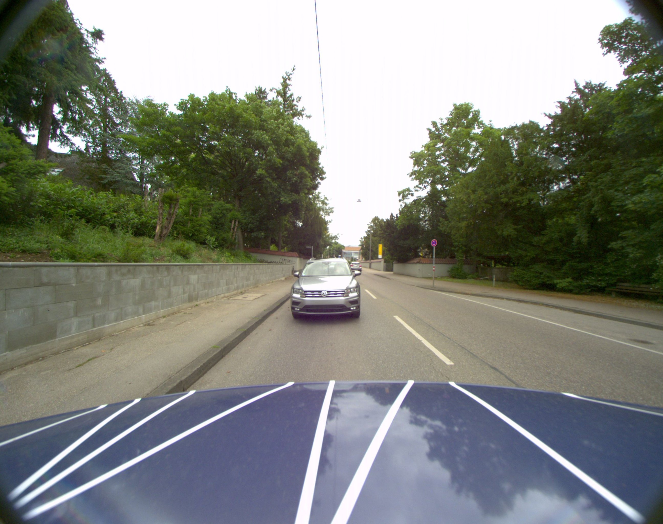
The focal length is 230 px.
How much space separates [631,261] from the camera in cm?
1001

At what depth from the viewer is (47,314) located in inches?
125

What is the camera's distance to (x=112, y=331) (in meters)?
4.12

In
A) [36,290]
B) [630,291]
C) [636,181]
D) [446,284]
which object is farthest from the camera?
[446,284]

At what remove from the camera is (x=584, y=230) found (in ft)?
33.6

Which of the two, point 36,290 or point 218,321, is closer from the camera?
point 36,290

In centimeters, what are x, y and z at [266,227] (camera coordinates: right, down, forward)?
(-543, -302, 1918)

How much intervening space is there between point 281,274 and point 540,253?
16.4 meters

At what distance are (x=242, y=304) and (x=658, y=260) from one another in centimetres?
1459

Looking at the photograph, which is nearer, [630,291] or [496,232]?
[630,291]

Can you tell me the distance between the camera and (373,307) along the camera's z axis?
26.4 feet

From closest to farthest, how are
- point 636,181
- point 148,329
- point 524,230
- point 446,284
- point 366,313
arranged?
1. point 148,329
2. point 366,313
3. point 636,181
4. point 524,230
5. point 446,284

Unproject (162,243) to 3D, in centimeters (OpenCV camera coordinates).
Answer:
(-658, -82, 900)

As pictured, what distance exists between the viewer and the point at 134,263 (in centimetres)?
608

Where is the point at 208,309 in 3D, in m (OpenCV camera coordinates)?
(-3.75, 1.35, 7.02)

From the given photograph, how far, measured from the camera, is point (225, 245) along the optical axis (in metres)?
13.5

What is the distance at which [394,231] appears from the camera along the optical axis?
90.2 ft

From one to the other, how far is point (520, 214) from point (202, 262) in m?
16.3

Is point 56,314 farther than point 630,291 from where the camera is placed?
No

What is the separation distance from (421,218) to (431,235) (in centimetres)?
315

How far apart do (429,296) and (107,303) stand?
11.2m

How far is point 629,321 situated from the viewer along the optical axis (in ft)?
22.1

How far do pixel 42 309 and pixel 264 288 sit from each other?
914 centimetres
